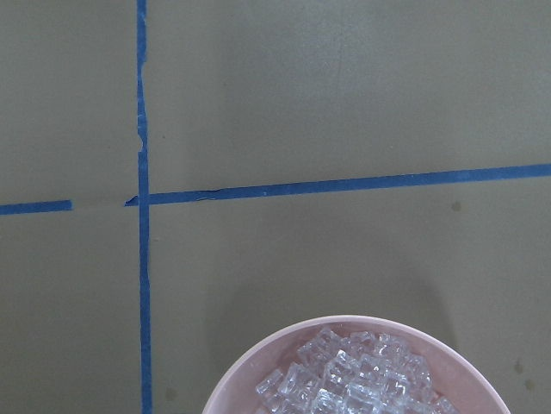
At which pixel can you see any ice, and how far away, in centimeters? (362, 379), 29.0 cm
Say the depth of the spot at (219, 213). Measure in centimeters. 36.2
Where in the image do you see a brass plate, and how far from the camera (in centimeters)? Not visible
